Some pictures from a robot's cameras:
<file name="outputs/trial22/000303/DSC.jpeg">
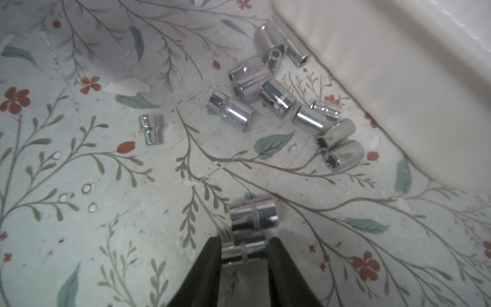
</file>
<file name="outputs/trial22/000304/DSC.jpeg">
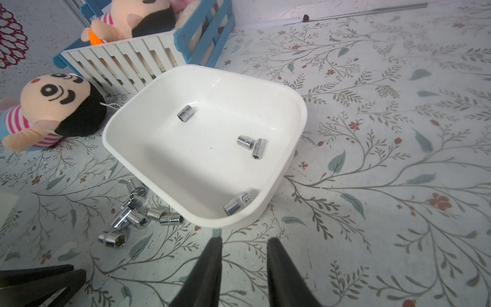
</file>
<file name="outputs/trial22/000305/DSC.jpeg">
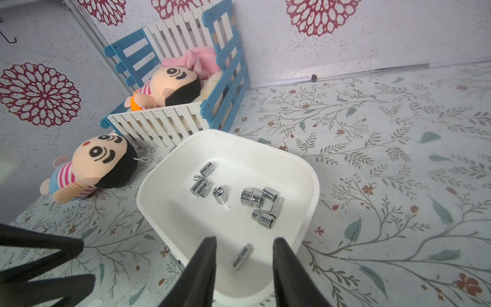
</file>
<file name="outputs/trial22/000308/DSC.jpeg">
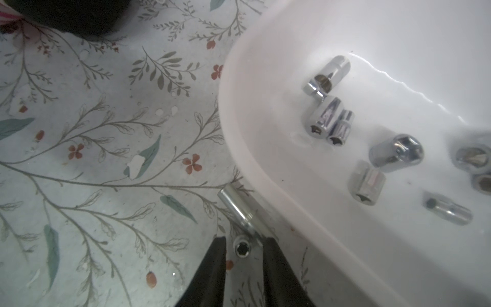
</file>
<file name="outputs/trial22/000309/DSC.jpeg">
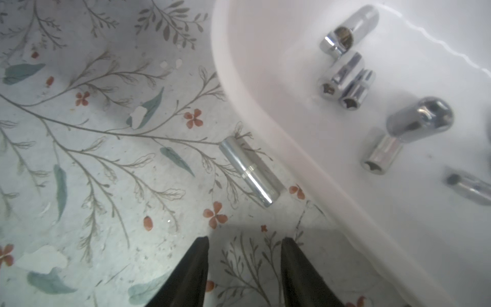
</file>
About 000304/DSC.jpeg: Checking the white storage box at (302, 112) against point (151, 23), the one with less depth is the white storage box at (302, 112).
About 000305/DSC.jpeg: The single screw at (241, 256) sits 223 millimeters from the camera.
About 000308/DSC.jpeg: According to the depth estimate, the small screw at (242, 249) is 112 millimeters from the camera.
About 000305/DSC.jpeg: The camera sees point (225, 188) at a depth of 302 millimeters.
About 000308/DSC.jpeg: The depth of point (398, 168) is 117 millimeters.
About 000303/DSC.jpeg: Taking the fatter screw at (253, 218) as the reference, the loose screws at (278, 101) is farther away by 23 millimeters.
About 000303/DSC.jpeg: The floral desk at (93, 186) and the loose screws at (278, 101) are 128 millimeters apart.
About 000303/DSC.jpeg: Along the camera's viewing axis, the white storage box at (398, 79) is 98 millimeters out.
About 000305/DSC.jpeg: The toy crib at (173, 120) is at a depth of 370 millimeters.
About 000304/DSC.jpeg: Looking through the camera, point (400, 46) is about 291 millimeters away.
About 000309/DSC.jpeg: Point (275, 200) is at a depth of 109 millimeters.
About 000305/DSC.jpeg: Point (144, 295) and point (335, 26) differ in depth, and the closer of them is point (144, 295).
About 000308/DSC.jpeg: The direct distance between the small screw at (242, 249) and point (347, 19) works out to 168 millimeters.
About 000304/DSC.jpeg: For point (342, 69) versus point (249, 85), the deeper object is point (342, 69).
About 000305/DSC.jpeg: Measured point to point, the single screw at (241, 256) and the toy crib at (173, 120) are 283 millimeters apart.
